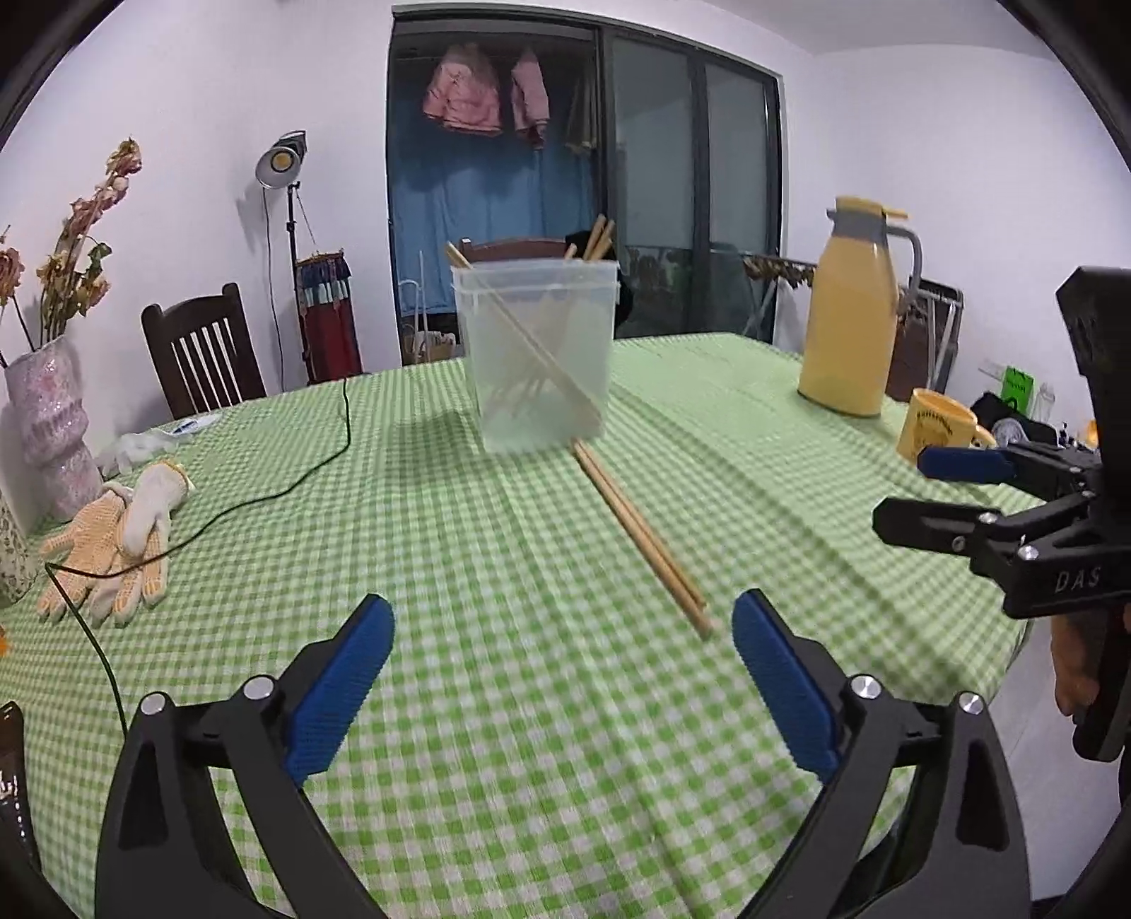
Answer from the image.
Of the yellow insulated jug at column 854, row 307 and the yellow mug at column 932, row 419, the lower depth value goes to the yellow mug.
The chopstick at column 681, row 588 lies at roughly 252 millimeters from the camera.
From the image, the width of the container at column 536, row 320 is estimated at 136 millimeters.
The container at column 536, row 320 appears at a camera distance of 361 millimeters.
